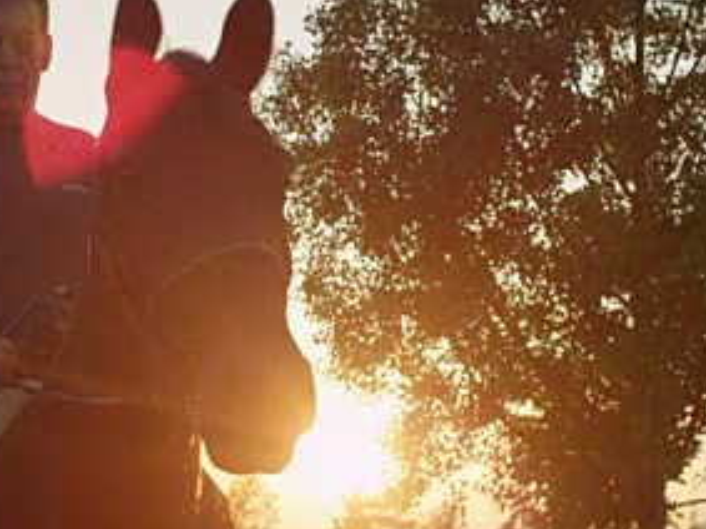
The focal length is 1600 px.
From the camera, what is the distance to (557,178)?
28.6 metres

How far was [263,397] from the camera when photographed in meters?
3.11

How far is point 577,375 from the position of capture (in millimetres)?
28504

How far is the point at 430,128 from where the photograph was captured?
2859 centimetres

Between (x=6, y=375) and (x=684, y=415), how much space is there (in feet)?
89.3

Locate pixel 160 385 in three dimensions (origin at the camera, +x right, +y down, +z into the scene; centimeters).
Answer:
(-41, 26, 340)

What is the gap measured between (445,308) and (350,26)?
543 centimetres

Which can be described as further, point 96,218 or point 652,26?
point 652,26

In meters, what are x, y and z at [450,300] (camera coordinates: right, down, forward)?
(1.73, 0.65, 28.94)

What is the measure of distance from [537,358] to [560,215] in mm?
2873

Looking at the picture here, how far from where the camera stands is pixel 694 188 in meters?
26.0

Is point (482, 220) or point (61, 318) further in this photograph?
point (482, 220)

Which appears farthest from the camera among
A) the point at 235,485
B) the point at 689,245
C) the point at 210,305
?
the point at 235,485

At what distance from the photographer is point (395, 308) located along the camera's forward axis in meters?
29.2

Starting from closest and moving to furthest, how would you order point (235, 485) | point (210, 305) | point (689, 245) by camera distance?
point (210, 305), point (689, 245), point (235, 485)

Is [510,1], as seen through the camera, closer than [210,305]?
No

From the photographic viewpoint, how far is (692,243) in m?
25.8

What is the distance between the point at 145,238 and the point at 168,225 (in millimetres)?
56

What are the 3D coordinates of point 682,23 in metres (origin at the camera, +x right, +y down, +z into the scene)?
(5.82, -4.28, 29.03)

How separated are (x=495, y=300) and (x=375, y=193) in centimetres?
299

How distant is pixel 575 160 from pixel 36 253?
24.6 metres

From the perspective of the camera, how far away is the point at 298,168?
2889cm

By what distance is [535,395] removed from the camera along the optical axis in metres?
29.5
